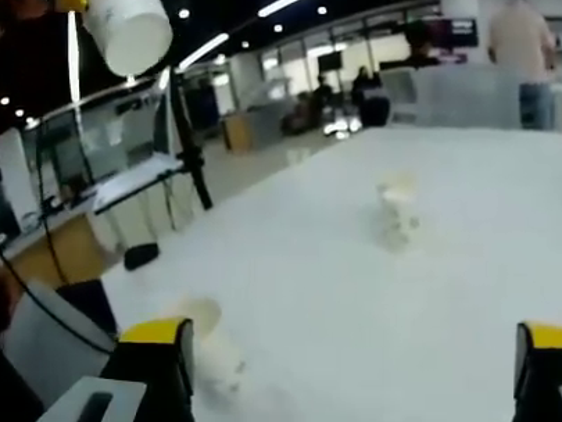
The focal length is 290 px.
Compare the single cup at (x=214, y=350) with pixel (x=307, y=163): which one is closer to the camera?
The single cup at (x=214, y=350).
Tell which is farther away: pixel (x=262, y=208) or pixel (x=522, y=215).
Pixel (x=262, y=208).
Please determine how far apart the single cup at (x=214, y=350) and pixel (x=379, y=111) are.
About 4.415 m.
How far does pixel (x=429, y=347) lie from the point of view of this shot?
About 0.245 m.
Does pixel (x=379, y=111) fall at a range of less than 5.2 m from the camera?
Yes.
